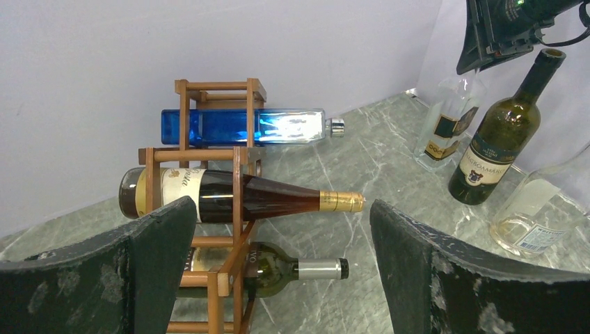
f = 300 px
Prompt: Need to know if point 538,207 is further from the camera than point 420,72. Return a boolean.
Response: false

Prompt: If you stretched a string from point 64,291 straight to point 420,72, how long would it be? Tell me briefly.
Response: Straight line: 36.9 inches.

Prompt: Estimate, in the real 3D scene, the distance from point 538,207 to point 97,46. Tell me briefly.
Response: Straight line: 27.8 inches.

